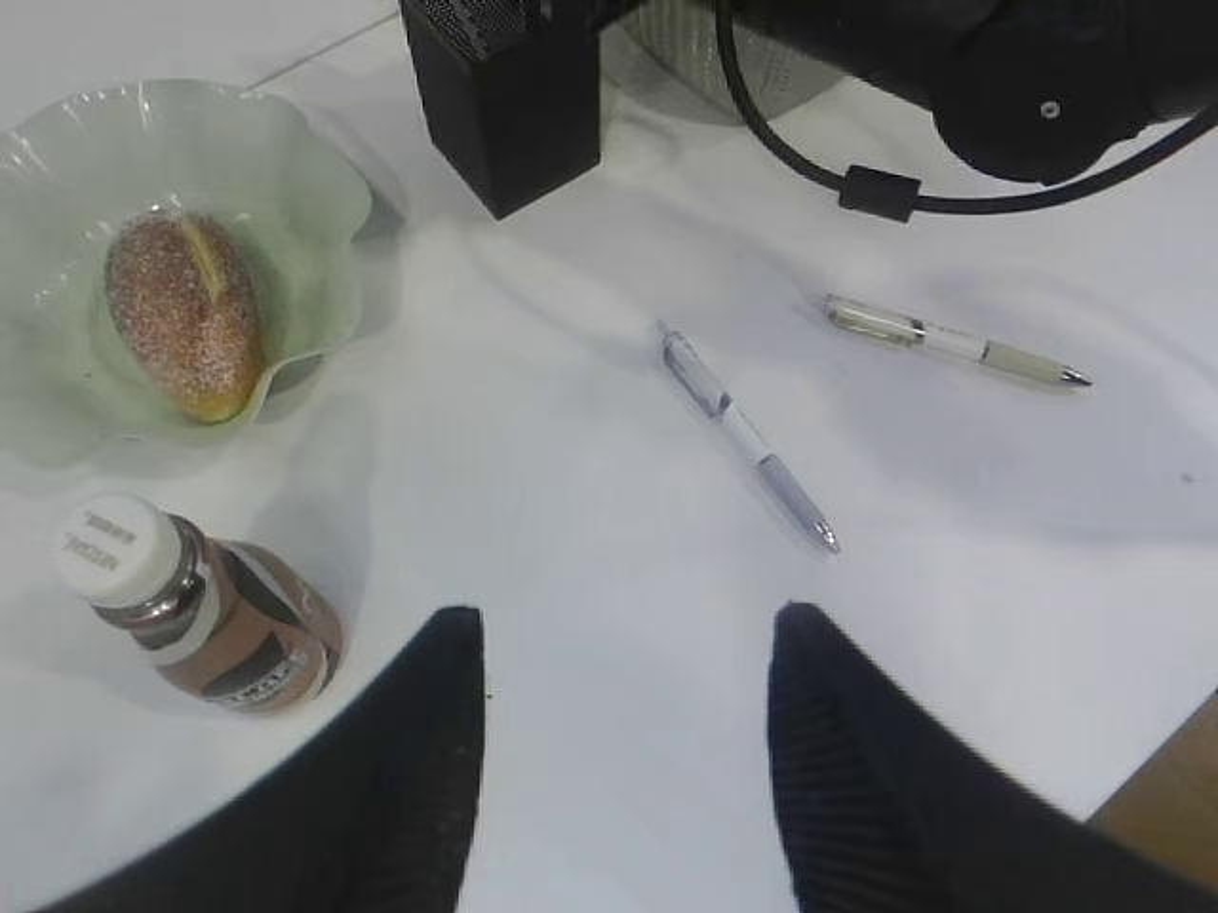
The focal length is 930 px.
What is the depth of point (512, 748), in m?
0.404
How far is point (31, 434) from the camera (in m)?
0.414
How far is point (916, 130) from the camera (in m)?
0.555
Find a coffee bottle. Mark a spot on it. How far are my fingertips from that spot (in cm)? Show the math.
Where the fingertips would meet: pixel (627, 670), depth ≈ 12.0 cm
Coffee bottle: pixel (221, 617), depth ≈ 31.4 cm
Ahead = object depth − fingertip depth = 31.4 − 12.0 = 19.4 cm
Right of the fingertips ≈ -13.2 cm
Down from the fingertips ≈ 3.3 cm
Straight-line distance = √(ahead² + right² + down²) = √(19.4² + (-13.2)² + 3.3²) = 23.7 cm
